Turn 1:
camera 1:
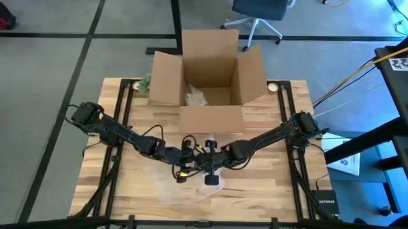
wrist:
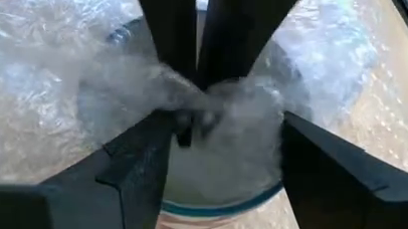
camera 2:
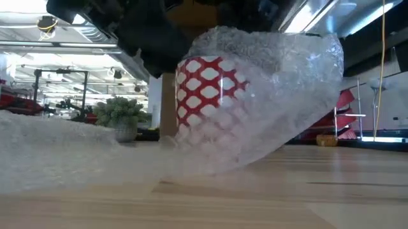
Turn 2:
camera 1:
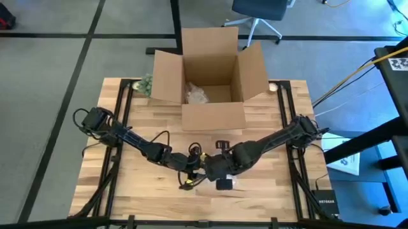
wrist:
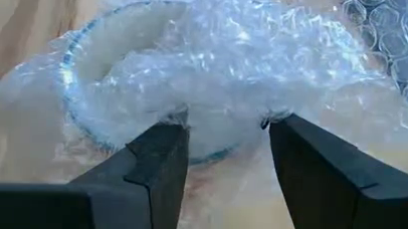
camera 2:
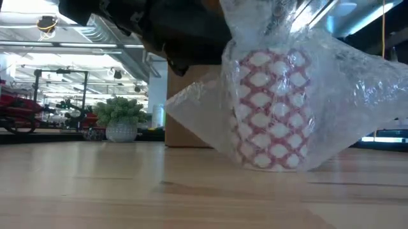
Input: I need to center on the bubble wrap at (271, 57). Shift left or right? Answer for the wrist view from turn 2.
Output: right
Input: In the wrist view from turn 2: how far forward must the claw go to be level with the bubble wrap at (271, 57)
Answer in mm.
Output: 8
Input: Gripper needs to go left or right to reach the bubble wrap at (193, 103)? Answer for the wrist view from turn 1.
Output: left
